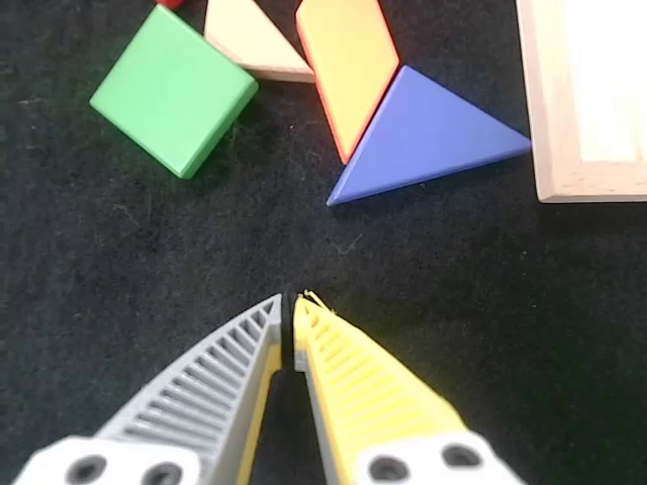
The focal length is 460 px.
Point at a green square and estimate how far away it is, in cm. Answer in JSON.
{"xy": [174, 88], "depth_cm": 12.8}
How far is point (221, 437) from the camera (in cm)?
8.0
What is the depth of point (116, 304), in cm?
13.3
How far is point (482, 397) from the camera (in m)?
0.14
